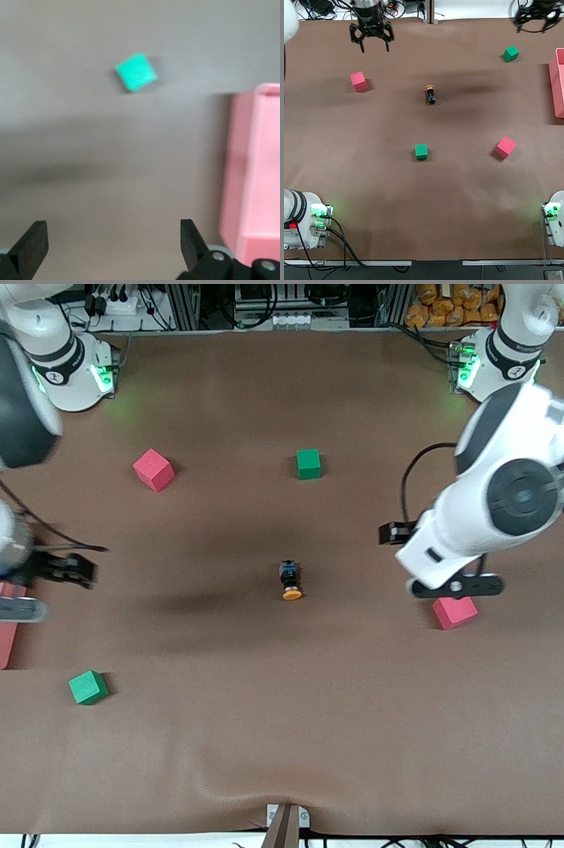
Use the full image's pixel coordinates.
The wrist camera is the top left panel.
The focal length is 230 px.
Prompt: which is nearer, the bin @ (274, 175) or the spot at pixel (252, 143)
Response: That's the spot at pixel (252, 143).

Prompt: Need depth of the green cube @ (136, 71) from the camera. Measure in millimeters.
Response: Looks like 382 mm.

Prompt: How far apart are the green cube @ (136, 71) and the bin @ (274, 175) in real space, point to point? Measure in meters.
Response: About 0.350 m apart.

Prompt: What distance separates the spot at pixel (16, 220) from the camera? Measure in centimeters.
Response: Approximately 47.0 cm.

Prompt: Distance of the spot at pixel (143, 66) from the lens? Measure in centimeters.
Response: The camera is 38.0 cm from the spot at pixel (143, 66).

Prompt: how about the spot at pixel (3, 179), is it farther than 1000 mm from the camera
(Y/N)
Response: N

